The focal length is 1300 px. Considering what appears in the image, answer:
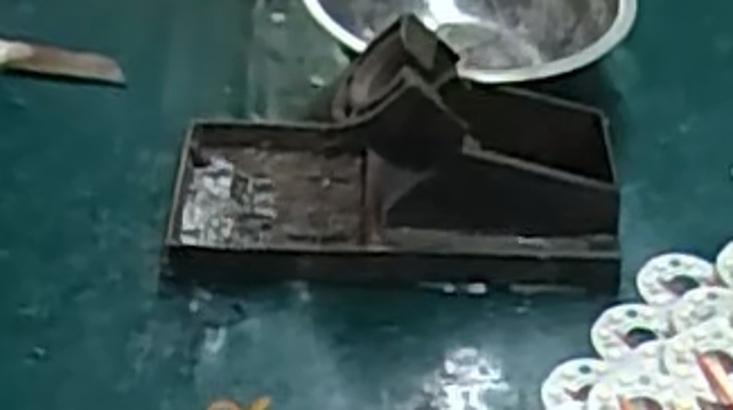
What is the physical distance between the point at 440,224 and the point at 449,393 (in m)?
0.058

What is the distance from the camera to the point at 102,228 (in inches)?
17.12

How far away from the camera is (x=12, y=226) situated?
0.436m

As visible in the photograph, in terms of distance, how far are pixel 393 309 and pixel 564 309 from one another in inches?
2.17

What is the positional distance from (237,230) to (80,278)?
52 mm

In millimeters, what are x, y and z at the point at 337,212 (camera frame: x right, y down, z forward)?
(-10, 3, 445)

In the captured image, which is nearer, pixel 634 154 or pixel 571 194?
pixel 571 194

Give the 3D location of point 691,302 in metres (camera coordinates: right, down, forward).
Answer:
(0.105, 0.032, 0.413)

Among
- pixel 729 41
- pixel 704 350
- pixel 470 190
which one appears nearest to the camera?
pixel 704 350

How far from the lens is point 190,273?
1.378ft

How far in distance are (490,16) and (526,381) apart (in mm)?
199

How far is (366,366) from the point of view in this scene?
1.309ft

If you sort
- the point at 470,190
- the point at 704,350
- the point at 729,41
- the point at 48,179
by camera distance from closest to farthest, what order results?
the point at 704,350 < the point at 470,190 < the point at 48,179 < the point at 729,41

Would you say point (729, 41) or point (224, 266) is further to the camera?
point (729, 41)

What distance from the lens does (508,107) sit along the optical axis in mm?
440

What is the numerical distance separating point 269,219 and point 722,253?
15.2cm

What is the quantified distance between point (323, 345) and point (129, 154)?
11.4cm

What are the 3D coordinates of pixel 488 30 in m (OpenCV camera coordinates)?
(0.050, -0.072, 0.535)

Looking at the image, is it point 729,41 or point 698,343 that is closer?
point 698,343

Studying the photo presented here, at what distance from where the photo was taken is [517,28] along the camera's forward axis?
0.544 metres

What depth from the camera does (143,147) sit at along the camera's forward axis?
18.52 inches

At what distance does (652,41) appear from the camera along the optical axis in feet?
1.741

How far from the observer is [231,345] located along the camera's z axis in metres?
0.404
